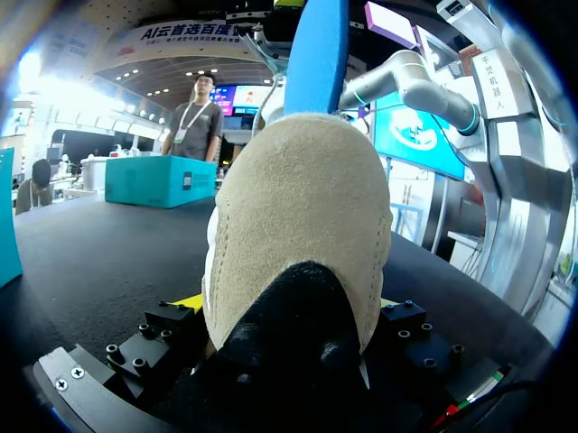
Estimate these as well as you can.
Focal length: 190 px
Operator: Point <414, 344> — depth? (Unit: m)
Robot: approximately 0.05 m
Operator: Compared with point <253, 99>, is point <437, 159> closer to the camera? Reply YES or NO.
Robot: YES
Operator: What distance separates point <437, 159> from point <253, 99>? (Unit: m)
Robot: approximately 7.34 m
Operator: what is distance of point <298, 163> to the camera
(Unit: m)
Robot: approximately 0.07 m
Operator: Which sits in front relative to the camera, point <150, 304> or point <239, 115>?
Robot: point <150, 304>
